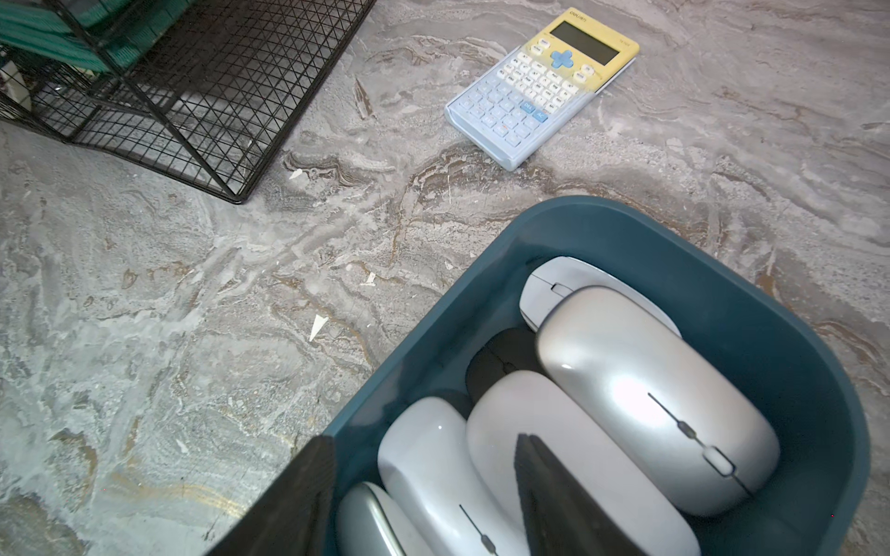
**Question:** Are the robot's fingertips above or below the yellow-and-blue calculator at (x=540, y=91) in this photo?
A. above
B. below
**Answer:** B

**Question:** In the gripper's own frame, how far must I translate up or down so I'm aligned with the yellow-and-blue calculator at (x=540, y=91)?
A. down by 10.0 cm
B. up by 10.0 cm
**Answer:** B

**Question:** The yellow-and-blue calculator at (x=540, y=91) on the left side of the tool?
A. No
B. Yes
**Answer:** A

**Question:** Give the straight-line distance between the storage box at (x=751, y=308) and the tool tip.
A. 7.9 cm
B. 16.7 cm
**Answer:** B

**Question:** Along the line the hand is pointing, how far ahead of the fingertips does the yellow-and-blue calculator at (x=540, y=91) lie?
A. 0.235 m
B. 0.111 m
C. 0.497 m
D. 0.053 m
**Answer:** A

